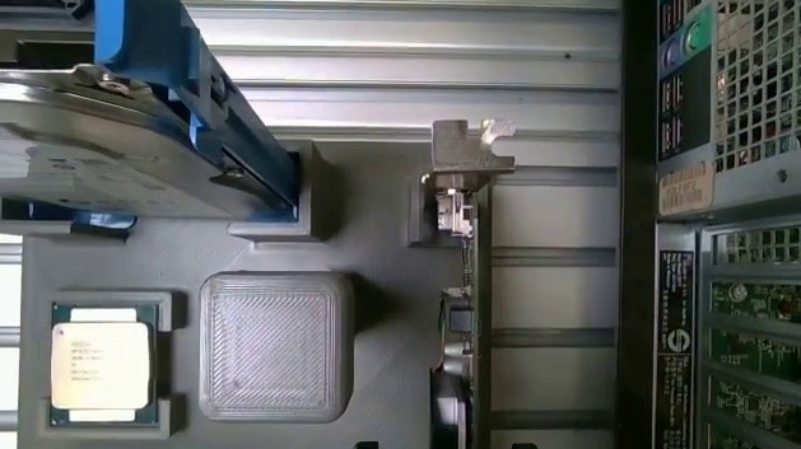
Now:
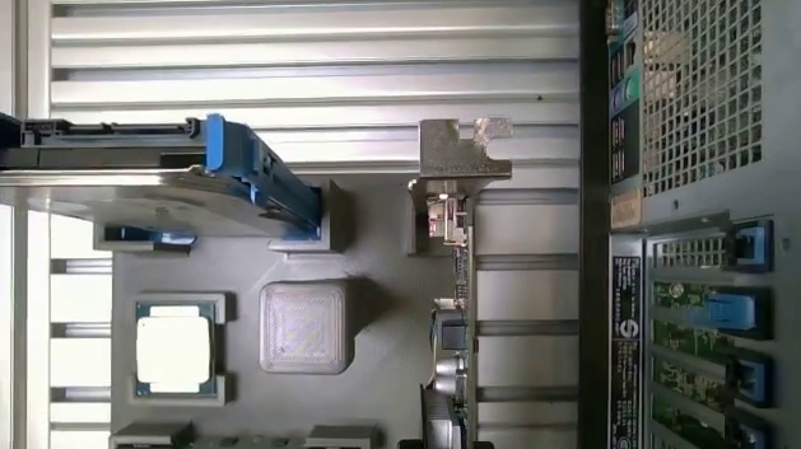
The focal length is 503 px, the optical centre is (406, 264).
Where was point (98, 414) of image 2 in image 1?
[6, 445]
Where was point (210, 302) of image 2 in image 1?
[152, 302]
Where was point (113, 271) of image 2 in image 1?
[23, 261]
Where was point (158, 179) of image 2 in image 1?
[23, 92]
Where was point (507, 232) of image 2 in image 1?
[529, 219]
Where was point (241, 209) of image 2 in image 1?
[182, 167]
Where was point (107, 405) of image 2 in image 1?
[14, 435]
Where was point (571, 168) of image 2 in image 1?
[608, 143]
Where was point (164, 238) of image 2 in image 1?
[94, 220]
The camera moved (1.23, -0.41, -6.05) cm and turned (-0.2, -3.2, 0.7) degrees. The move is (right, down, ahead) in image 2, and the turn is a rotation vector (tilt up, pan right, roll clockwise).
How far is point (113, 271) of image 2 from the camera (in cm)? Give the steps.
In image 1: (23, 261)
Lens distortion: small
Without the rotation = (23, 261) rotated by (0.2, 3.2, -0.7) degrees = (66, 264)
Shift in x = 66 - 113 = -47 px
Pixels from centre = 66 - 406 = -340 px
Depth = (focal length × move right - pixels from centre × move ahead) / shift = (503 × 1.23 - (-340) × (-6.05)) / (-47) = (618.69 - 2057) / (-47) = -1438.31 / (-47) = 30.6 cm
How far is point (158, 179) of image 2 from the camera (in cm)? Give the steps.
In image 1: (23, 92)
Lens distortion: small
Without the rotation = (23, 92) rotated by (0.2, 3.2, -0.7) degrees = (63, 101)
Shift in x = 63 - 158 = -95 px
Pixels from centre = 63 - 406 = -343 px
Depth = (focal length × move right - pixels from centre × move ahead) / shift = (503 × 1.23 - (-343) × (-6.05)) / (-95) = (618.69 - 2075.15) / (-95) = -1456.46 / (-95) = 15.3 cm
